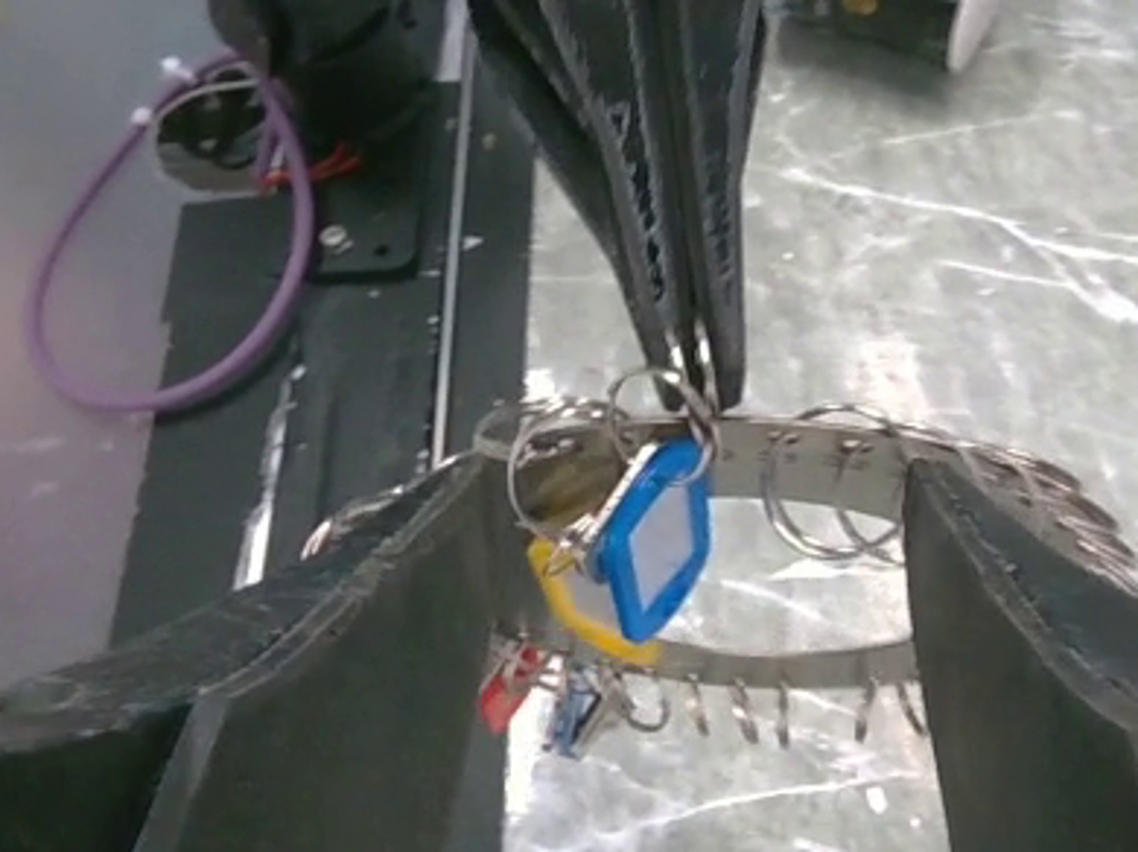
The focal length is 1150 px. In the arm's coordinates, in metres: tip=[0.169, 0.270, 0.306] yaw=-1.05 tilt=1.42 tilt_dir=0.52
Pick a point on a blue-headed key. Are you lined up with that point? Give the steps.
Blue-headed key: pixel (652, 547)
Going straight down, the gripper lands at: (744, 827)
Error right in the image ≈ -0.008 m
Error up in the image ≈ 0.001 m
Image right, in the arm's axes = (cos(yaw), sin(yaw)) = (cos(-1.05), sin(-1.05)) = (0.498, -0.867)
Image up, in the arm's axes = (-sin(yaw), cos(yaw)) = (0.867, 0.498)
Move = error right × image right + error up × image up = -0.008 × (0.498, -0.867) + 0.001 × (0.867, 0.498) = (-0.003, 0.007) m
Target = tip + move = (0.169, 0.270) + (-0.003, 0.007) = (0.166, 0.277) m
Length of the move = √((-0.003)² + 0.007²) = 0.008 m
Lined up (within 0.02 m)? 0.008 < 0.02, so yes
